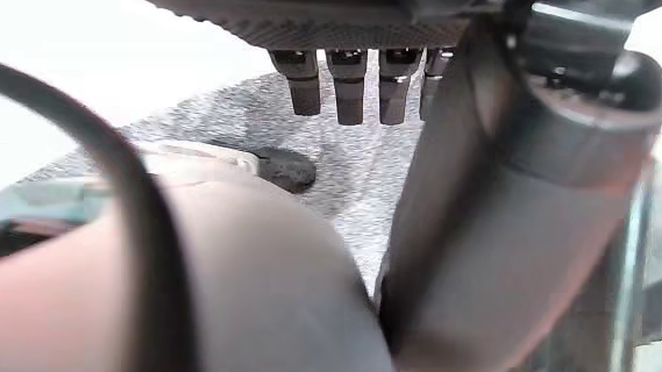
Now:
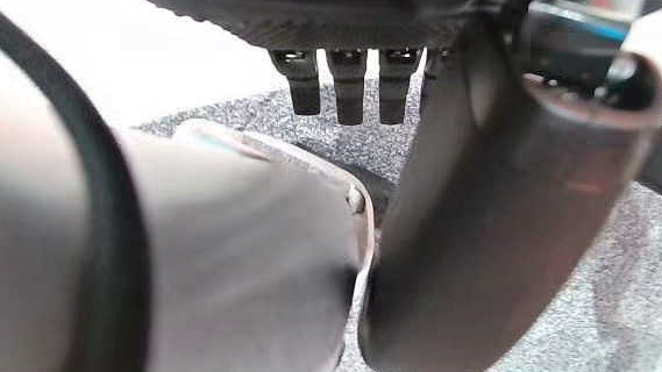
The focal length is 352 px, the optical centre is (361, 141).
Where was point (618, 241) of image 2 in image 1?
hidden
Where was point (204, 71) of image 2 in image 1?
[111, 96]
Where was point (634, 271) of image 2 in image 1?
hidden
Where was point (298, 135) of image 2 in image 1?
[212, 133]
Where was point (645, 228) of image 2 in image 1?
hidden
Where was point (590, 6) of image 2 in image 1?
moved
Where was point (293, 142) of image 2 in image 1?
[210, 140]
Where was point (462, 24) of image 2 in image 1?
on the gripper
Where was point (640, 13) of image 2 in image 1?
on the gripper
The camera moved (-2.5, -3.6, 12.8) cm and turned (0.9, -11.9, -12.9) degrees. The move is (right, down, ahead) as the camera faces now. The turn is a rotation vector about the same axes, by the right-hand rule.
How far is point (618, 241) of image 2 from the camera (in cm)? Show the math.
Match in image 1: hidden, so can't triangulate
Depth by eye ≈ 52.9 cm
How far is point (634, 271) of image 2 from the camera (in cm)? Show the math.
Match in image 1: hidden, so can't triangulate
Depth by eye ≈ 53.4 cm
